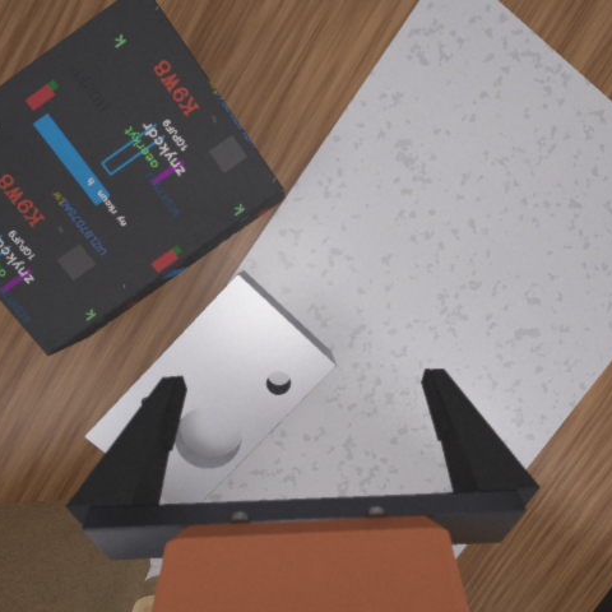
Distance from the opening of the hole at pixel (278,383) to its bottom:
1.6 centimeters
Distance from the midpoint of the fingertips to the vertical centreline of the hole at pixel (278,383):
2.9 centimeters
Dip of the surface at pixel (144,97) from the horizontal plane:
0 degrees
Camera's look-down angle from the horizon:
81 degrees
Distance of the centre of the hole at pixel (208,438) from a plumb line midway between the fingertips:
7.6 centimeters
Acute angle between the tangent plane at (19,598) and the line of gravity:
0 degrees
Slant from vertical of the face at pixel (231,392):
90 degrees
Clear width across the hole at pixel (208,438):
3.6 centimeters
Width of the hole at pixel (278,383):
1.4 centimeters
